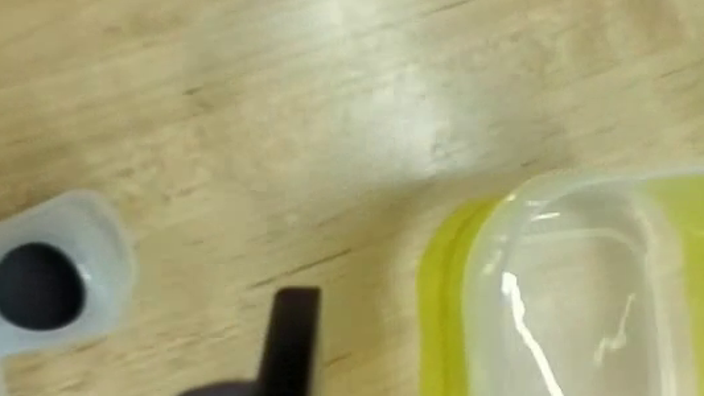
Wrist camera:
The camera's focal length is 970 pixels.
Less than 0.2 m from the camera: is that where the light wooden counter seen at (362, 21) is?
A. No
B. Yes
A.
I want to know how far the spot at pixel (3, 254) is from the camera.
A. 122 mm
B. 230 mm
B.
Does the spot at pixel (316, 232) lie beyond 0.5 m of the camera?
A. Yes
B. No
B.
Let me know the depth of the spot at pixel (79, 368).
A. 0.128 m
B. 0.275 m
B.
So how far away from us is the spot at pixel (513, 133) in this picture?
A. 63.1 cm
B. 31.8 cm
B.
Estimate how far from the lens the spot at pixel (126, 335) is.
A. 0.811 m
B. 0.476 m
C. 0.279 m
C.
